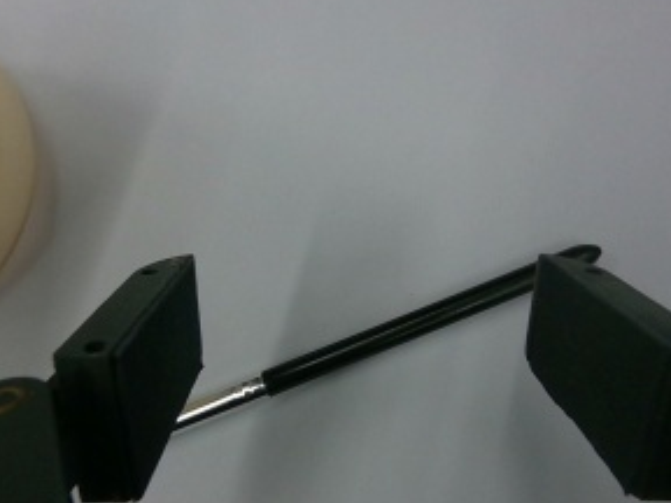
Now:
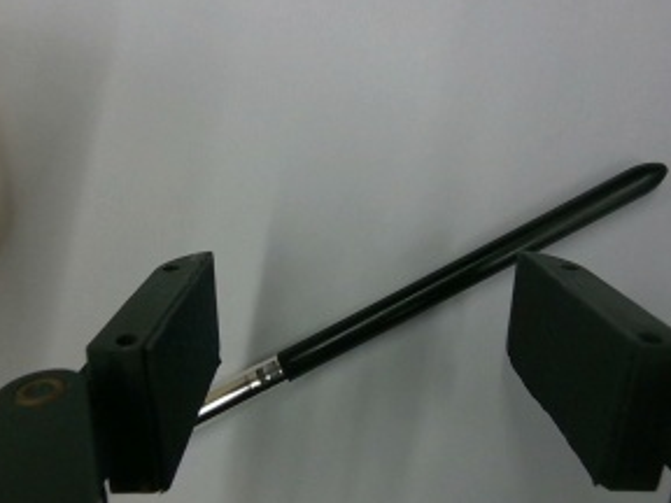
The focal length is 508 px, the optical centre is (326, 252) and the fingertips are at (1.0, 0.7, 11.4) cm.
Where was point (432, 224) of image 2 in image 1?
[405, 273]
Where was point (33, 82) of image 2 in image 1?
[91, 124]
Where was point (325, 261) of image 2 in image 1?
[314, 295]
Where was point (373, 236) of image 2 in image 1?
[357, 278]
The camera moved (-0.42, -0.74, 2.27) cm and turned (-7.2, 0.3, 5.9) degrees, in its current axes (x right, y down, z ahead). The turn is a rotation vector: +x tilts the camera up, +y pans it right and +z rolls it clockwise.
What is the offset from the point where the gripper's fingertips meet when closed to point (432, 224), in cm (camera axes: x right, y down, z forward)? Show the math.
Same point in image 1: (405, 273)
Lens distortion: small
With the camera's turn undone = (405, 273) rotated by (7.2, -0.3, -5.9) degrees = (401, 201)
Parallax in x = 401 − 432 = -31 px
Pixels from centre = 401 − 326 = 75 px
Depth = (focal length × move right − pixels from centre × move ahead) / parallax = (508 × (-0.42) − 75 × 2.27) / (-31) = (-213.36 − 170.25) / (-31) = -383.61 / (-31) = 12.4 cm
Right of the camera = (x − centre x) × depth / focal length = (432 − 326) × 12.4 / 508 = 2.6 cm
Down from the camera = (y − centre y) × depth / focal length = (224 − 252) × 12.4 / 508 = -0.7 cm
From the fingertips = (right, down, depth) − fingertips = (2.6, -0.7, 12.4) − (1.0, 0.7, 11.4) = (1.6, -1.4, 1.0) cm
Between the fingers? maybe
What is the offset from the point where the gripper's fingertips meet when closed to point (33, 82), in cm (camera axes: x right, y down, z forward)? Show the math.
Same point in image 1: (91, 124)
Lens distortion: small
With the camera's turn undone = (91, 124) rotated by (7.2, -0.3, -5.9) degrees = (63, 80)
Parallax in x = 63 − 33 = 30 px
Pixels from centre = 63 − 326 = -263 px
Depth = (focal length × move right − pixels from centre × move ahead) / parallax = (508 × (-0.42) − (-263) × 2.27) / 30 = (-213.36 − (-597.01)) / 30 = 383.65 / 30 = 12.8 cm
Right of the camera = (x − centre x) × depth / focal length = (33 − 326) × 12.8 / 508 = -7.4 cm
Down from the camera = (y − centre y) × depth / focal length = (82 − 252) × 12.8 / 508 = -4.3 cm
From the fingertips = (right, down, depth) − fingertips = (-7.4, -4.3, 12.8) − (1.0, 0.7, 11.4) = (-8.4, -5.0, 1.4) cm
Between the fingers? no
